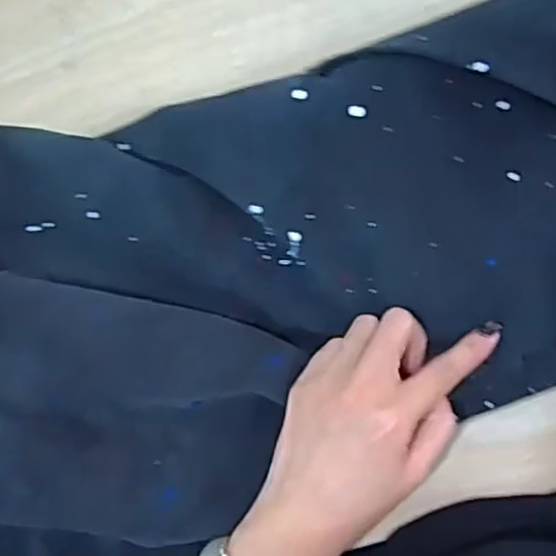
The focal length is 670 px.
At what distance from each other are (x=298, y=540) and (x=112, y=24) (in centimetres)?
35.8

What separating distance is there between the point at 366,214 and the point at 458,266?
6.0 centimetres

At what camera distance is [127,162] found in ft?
1.350

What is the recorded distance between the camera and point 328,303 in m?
0.398

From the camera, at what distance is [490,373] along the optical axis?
0.387m

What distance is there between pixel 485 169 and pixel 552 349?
0.114 meters

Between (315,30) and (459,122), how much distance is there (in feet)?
0.442

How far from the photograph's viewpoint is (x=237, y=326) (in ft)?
1.293

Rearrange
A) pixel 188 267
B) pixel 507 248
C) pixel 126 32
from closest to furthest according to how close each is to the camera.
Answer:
1. pixel 507 248
2. pixel 188 267
3. pixel 126 32

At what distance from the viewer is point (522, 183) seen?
37.1 cm

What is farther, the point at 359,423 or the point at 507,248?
the point at 507,248

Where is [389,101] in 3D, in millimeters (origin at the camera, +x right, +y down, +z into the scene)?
(60, -95, 351)

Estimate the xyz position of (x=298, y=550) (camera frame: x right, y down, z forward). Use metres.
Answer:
(0.011, 0.136, 0.340)

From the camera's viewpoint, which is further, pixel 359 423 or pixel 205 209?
pixel 205 209

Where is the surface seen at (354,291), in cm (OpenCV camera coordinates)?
(4.5, 0.8, 38.7)

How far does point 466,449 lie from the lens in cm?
41.3

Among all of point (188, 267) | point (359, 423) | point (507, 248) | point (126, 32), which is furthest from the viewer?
point (126, 32)

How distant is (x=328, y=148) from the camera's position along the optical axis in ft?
1.194

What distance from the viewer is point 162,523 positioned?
0.399 metres

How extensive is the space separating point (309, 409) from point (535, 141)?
19.4cm

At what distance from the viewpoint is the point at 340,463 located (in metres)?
0.342

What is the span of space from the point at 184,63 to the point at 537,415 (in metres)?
0.324

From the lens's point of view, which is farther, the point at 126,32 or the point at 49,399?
the point at 126,32
